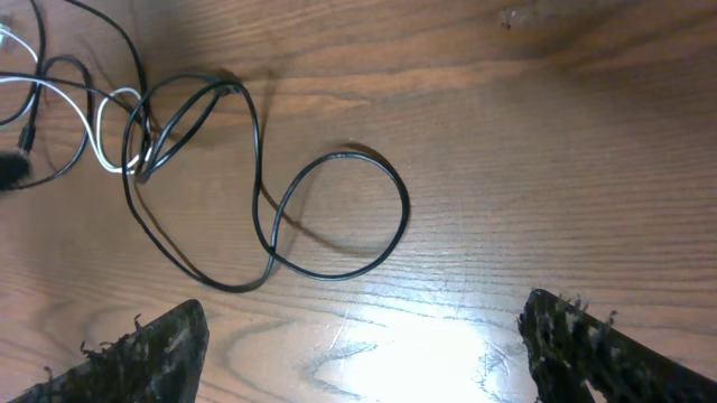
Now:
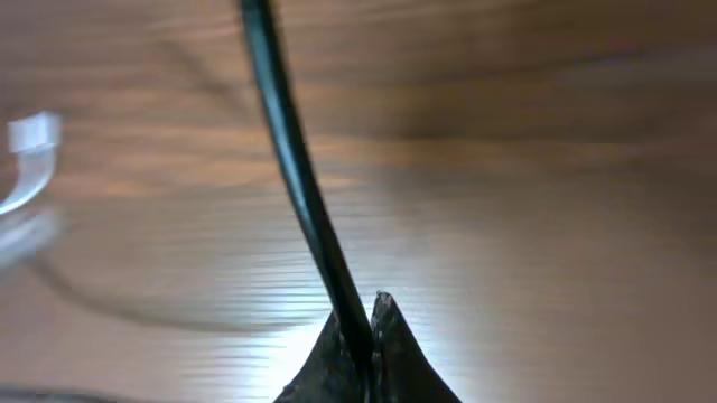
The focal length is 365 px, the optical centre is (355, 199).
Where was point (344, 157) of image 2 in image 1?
[359, 88]
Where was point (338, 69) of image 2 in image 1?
[355, 35]
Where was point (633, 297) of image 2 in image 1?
[546, 162]
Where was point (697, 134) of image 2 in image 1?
[586, 47]
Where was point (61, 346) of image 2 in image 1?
[204, 216]
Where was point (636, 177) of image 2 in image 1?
[545, 80]
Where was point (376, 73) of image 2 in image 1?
[377, 34]
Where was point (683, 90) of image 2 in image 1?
[575, 18]
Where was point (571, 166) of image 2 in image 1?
[500, 77]
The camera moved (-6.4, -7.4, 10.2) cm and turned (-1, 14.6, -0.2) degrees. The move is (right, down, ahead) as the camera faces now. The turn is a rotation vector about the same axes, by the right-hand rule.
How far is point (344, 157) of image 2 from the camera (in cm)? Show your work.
Same point in image 1: (359, 88)
Lens distortion: small
Without the rotation = (359, 88) rotated by (1, -14.6, 0.2) degrees = (264, 77)
Disparity in x = 264 − 344 = -80 px
Pixels from centre = 264 − 355 = -91 px
Depth = (focal length × move right − pixels from centre × move ahead) ÷ disparity = (365 × (-6.4) − (-91) × 10.2) ÷ (-80) = (-2336 − (-928.2)) ÷ (-80) = -1407.8 ÷ (-80) = 17.6 cm
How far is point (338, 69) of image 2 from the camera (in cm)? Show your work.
Same point in image 1: (355, 35)
Lens distortion: small
Without the rotation = (355, 35) rotated by (1, -14.6, 0.2) degrees = (260, 21)
Disparity in x = 260 − 338 = -78 px
Pixels from centre = 260 − 355 = -95 px
Depth = (focal length × move right − pixels from centre × move ahead) ÷ disparity = (365 × (-6.4) − (-95) × 10.2) ÷ (-78) = (-2336 − (-969)) ÷ (-78) = -1367 ÷ (-78) = 17.5 cm
